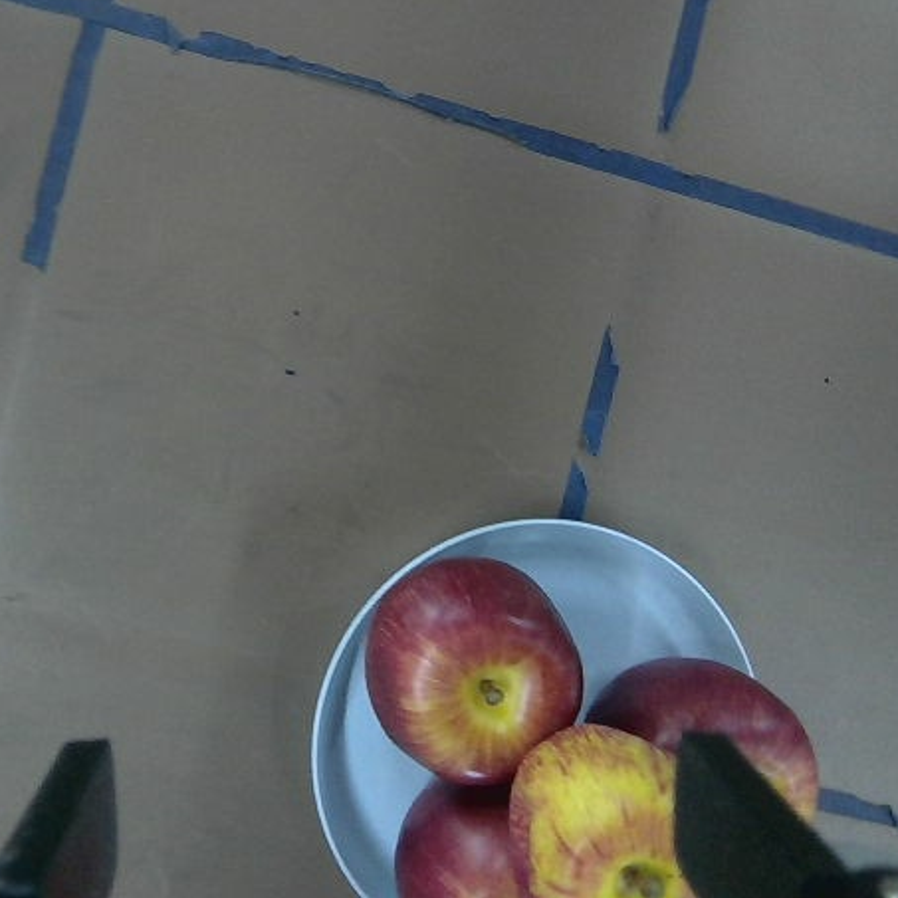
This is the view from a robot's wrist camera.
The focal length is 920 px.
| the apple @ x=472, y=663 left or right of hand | right |
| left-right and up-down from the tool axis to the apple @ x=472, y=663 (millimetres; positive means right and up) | [37, -35] |
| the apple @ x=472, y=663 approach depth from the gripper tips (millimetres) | 141 |
